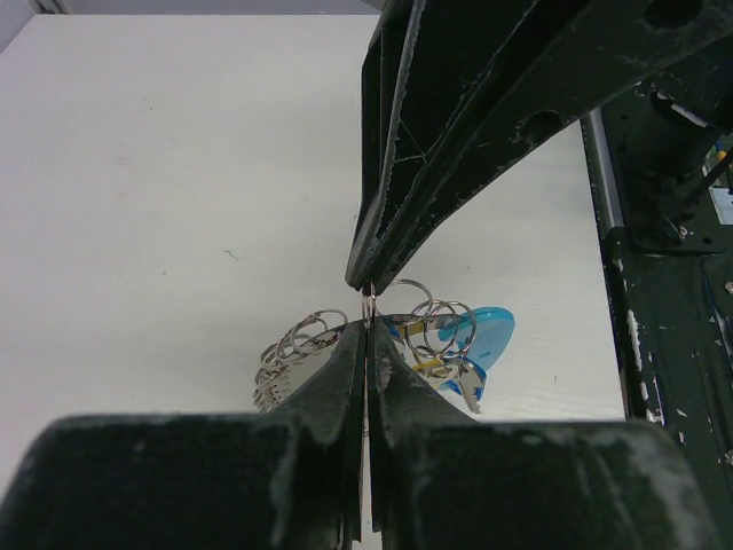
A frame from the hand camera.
From the look of it, the spot at pixel (512, 189) is forty centimetres from the camera.
The spot at pixel (196, 241) has a depth from the camera of thirty-nine centimetres.
The distance between the camera and the spot at pixel (615, 94) comes out to nine centimetres.
When the spot at pixel (562, 38) and the spot at pixel (674, 88) are compared by distance to the camera, the closer is the spot at pixel (562, 38).
The spot at pixel (700, 268) appears at a camera distance of thirty-four centimetres.
